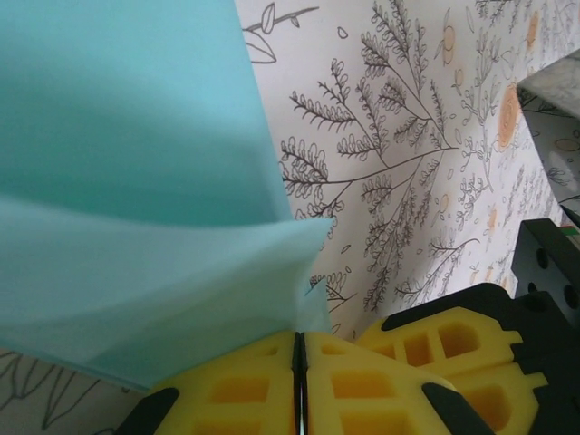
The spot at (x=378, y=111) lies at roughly 10.9 cm from the camera.
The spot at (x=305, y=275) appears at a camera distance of 9.7 cm.
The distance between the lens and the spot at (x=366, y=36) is 9.7 cm.
